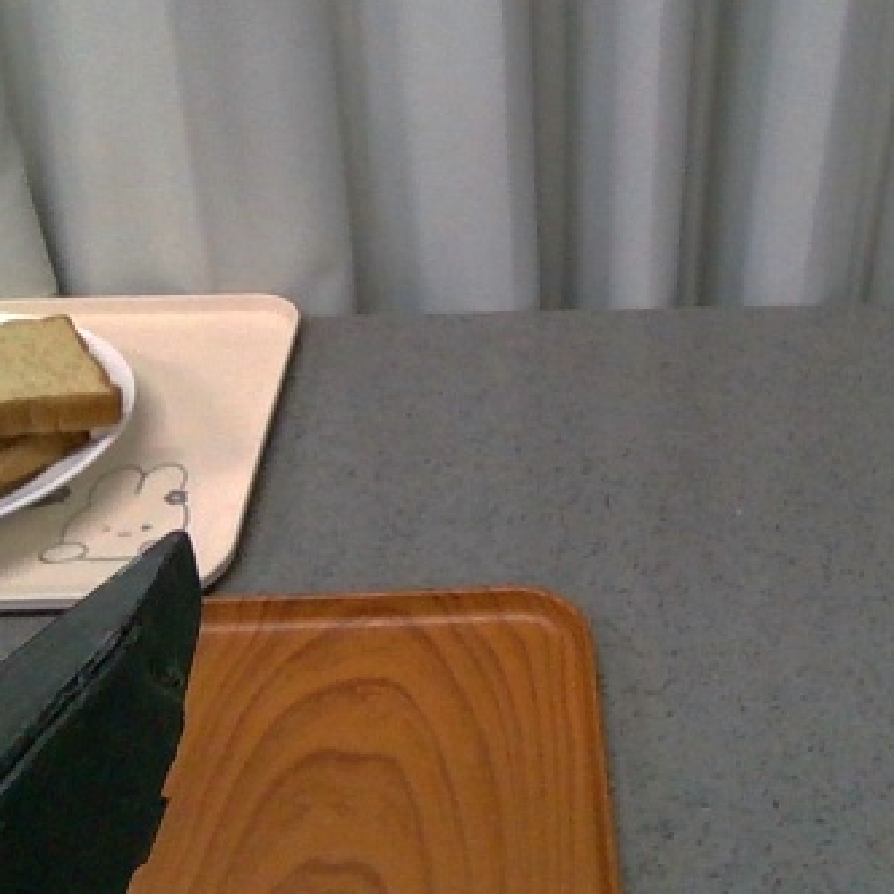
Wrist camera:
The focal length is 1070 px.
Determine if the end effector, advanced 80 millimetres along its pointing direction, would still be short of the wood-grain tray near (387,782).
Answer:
yep
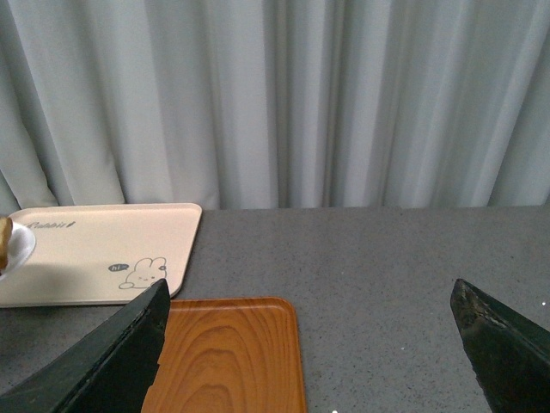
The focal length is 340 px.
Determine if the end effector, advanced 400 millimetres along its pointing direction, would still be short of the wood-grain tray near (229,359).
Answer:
nope
